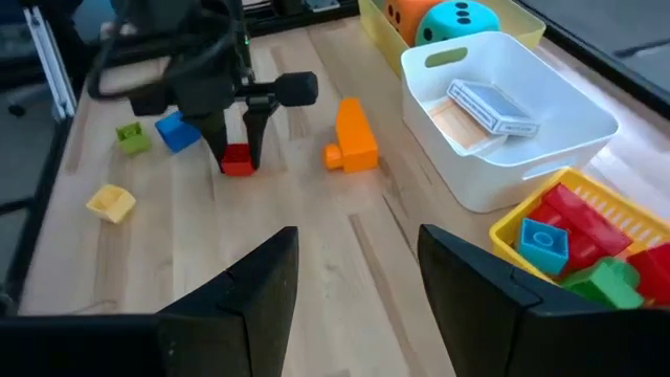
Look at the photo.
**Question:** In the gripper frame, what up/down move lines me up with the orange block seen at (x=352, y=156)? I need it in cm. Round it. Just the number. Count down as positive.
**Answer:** +4

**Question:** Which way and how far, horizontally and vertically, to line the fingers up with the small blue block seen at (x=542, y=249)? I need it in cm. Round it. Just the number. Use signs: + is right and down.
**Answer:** (+14, +7)

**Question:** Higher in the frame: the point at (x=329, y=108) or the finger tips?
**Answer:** the point at (x=329, y=108)

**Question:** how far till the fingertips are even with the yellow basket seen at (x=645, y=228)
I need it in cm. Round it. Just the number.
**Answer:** 14

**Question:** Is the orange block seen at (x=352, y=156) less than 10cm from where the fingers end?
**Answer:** no

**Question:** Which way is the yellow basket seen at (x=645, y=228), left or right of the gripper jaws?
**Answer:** right

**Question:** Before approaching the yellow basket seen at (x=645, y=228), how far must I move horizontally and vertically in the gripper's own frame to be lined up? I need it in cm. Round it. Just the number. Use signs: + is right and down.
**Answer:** (+24, +7)

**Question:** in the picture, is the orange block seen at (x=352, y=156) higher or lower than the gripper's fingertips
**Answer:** higher

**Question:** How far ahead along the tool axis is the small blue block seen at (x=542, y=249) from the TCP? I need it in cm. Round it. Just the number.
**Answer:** 12

